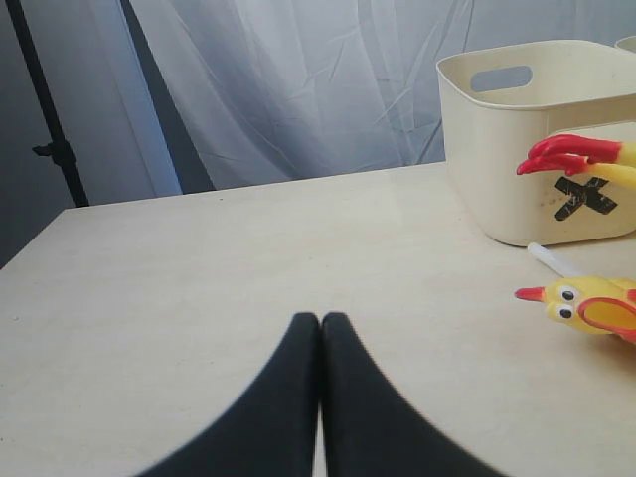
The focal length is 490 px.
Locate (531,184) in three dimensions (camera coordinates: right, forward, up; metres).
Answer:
(0.187, 0.431, 0.028)

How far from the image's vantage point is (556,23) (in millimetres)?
730

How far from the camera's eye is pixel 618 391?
319mm

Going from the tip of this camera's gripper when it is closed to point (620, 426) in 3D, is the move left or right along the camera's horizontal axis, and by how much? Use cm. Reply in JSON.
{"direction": "right", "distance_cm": 18.1}

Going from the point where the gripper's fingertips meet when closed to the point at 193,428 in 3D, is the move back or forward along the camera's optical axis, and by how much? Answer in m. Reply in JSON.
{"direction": "forward", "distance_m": 0.223}

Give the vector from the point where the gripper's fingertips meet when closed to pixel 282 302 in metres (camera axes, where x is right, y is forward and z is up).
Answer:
(-0.034, 0.333, -0.048)

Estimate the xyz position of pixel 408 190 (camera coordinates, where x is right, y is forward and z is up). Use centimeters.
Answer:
(11.6, 62.0, 3.3)

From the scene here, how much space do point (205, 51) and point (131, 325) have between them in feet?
1.744

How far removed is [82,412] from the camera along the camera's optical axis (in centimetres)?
37.1

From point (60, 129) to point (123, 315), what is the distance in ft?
1.475

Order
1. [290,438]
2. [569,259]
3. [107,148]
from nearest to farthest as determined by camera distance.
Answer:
1. [290,438]
2. [569,259]
3. [107,148]

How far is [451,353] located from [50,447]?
295 mm

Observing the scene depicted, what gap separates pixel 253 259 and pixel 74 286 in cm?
19.7

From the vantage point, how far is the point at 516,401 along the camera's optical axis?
324mm

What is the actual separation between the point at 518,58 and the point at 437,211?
0.222m

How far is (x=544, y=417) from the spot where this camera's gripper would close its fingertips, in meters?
0.256

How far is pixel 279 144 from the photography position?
891 mm

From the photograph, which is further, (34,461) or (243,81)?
(243,81)

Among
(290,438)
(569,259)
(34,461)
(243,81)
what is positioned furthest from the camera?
(243,81)

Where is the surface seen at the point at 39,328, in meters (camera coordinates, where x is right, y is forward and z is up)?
(-0.266, 0.474, -0.107)

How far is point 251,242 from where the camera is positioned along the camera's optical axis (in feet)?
1.835

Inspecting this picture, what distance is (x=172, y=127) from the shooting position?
0.945 metres

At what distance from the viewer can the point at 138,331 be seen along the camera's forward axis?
447mm

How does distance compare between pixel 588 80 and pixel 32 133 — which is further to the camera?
pixel 32 133

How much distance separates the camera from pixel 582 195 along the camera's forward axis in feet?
1.422

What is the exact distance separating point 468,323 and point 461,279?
0.059m

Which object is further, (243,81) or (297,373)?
(243,81)
